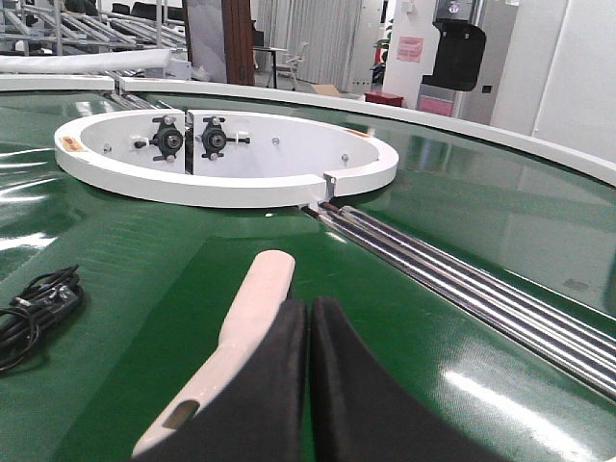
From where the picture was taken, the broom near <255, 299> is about 14in away.
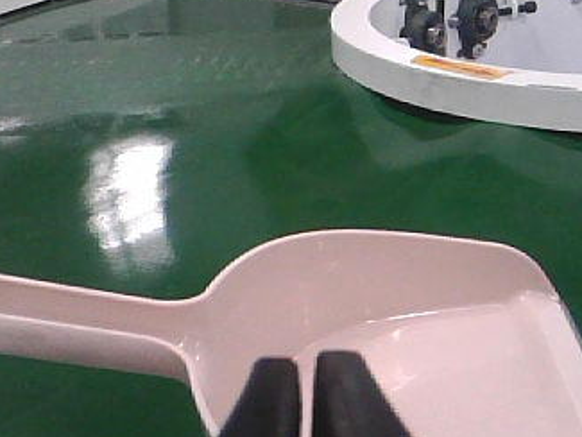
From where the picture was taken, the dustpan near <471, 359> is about 16in away.
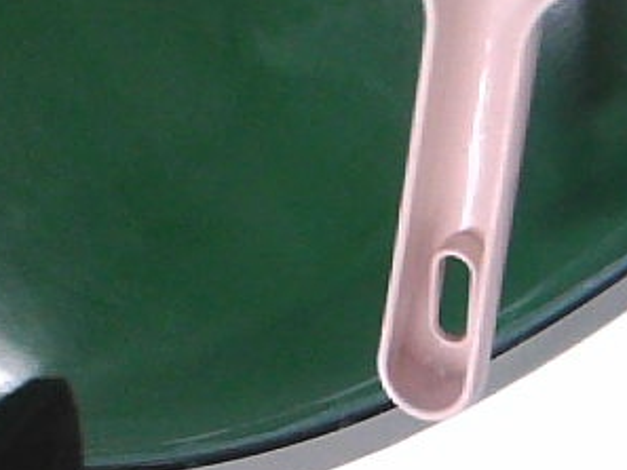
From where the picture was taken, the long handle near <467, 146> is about 11in away.
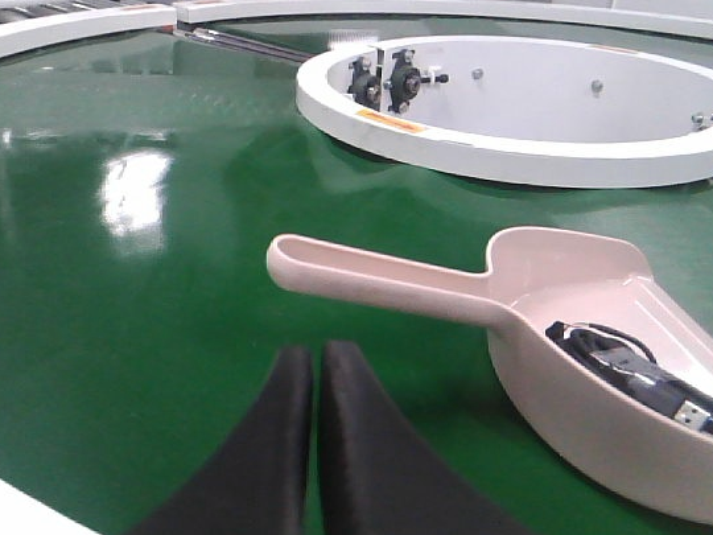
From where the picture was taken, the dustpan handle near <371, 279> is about 12in away.
